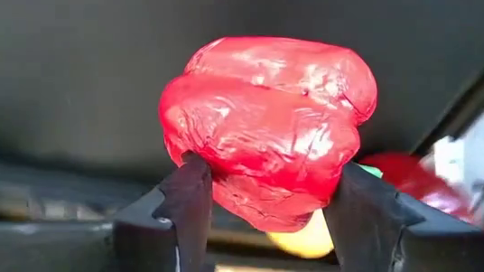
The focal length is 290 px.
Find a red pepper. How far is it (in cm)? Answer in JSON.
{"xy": [269, 100], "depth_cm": 9.0}
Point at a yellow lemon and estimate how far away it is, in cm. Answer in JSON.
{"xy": [307, 243], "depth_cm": 20.0}
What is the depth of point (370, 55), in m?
0.180
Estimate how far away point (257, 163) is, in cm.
8.5
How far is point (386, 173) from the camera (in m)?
0.200
